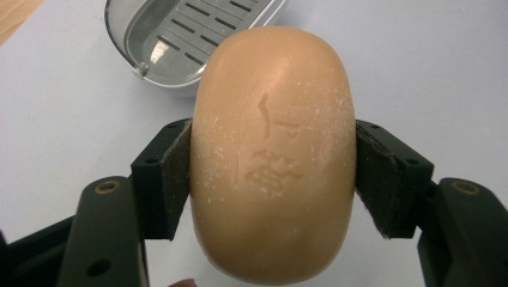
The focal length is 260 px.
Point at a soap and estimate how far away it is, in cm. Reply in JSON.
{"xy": [273, 134], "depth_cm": 7.7}
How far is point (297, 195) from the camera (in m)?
0.077
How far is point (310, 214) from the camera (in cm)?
7.8
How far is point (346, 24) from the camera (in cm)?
21.3
